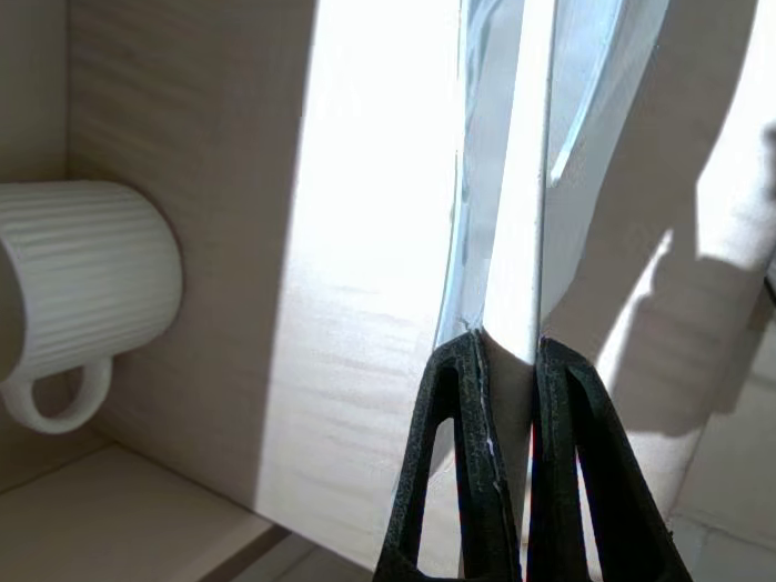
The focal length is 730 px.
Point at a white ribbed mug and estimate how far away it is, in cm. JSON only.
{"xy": [32, 287], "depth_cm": 30.0}
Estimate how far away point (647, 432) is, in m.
0.306
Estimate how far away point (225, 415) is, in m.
0.391
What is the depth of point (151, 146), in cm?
36.5
